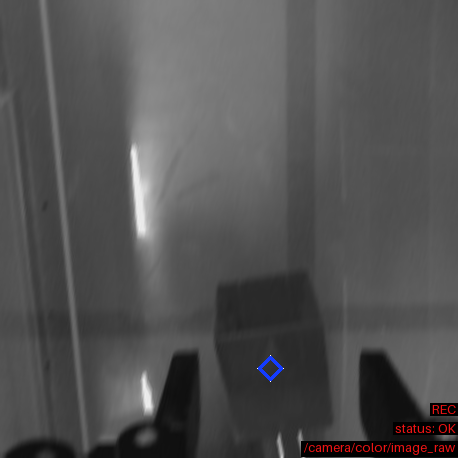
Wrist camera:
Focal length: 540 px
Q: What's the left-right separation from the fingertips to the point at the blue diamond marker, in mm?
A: 3 millimetres left
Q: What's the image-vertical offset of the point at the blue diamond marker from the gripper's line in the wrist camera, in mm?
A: 8 millimetres up
